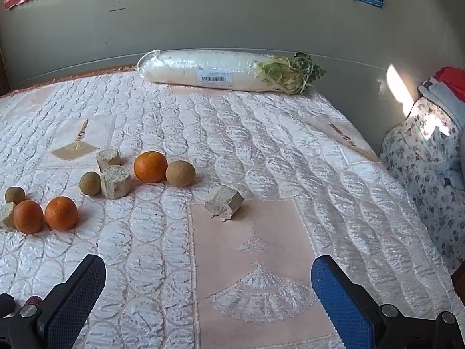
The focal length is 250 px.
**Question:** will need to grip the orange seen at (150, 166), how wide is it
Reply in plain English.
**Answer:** Around 3.3 centimetres across.

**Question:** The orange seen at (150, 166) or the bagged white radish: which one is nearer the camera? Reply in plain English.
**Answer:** The orange, I think.

